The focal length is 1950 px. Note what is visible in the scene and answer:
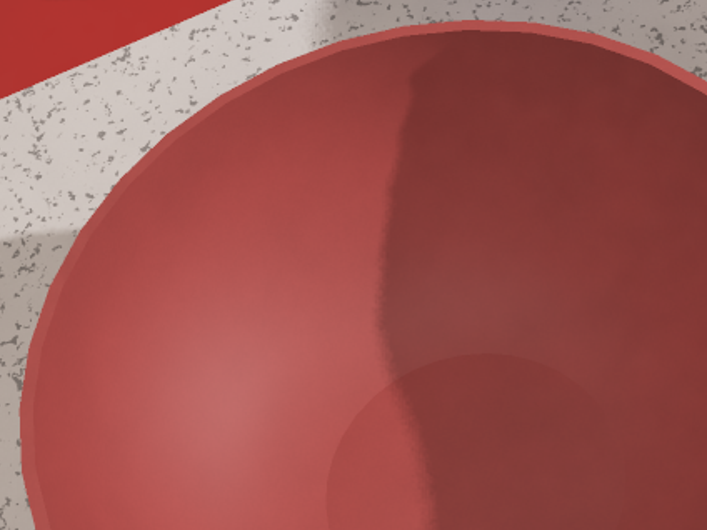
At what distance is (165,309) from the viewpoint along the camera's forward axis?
1.505 ft

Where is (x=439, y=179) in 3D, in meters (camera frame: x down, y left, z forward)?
(-0.021, -0.021, 0.474)

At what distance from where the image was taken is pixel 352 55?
453 millimetres

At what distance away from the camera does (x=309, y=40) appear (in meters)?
0.543

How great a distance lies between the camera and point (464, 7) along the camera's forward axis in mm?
538

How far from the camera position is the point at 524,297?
474 millimetres

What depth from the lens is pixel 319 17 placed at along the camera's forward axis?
1.795 feet

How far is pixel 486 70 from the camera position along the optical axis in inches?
17.95

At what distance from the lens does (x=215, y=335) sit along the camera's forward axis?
0.466 metres

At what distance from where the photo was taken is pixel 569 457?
0.452 metres
